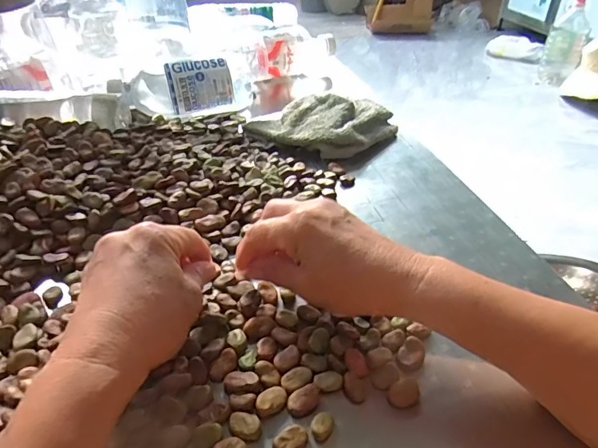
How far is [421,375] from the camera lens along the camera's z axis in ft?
0.997

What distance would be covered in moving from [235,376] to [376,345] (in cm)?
9.7

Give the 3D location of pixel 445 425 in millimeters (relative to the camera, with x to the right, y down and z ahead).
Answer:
(90, 124, 283)

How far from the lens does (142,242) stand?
258 millimetres

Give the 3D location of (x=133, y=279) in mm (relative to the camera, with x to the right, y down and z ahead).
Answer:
(-87, 29, 243)

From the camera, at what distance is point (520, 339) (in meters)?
0.254

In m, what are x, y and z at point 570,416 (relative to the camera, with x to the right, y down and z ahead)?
(0.154, 0.109, 0.261)

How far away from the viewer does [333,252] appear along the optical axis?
0.277 m

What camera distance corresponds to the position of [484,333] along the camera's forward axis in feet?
0.850

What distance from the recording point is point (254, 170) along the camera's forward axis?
47.0cm

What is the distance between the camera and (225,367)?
11.77 inches

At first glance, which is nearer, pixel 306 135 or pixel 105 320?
pixel 105 320

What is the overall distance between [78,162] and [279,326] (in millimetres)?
264

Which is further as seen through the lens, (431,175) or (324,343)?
(431,175)

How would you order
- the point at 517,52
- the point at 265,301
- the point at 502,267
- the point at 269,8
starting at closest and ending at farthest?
1. the point at 265,301
2. the point at 502,267
3. the point at 269,8
4. the point at 517,52

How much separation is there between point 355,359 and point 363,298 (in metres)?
0.053

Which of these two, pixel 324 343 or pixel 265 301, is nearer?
pixel 324 343

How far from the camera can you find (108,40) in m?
0.528

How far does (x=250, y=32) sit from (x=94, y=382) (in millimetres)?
611

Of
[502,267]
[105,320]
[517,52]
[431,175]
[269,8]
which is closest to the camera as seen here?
[105,320]

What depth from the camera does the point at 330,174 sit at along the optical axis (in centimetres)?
47.9

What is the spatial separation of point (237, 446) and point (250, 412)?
0.022 metres

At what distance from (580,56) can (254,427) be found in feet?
8.004
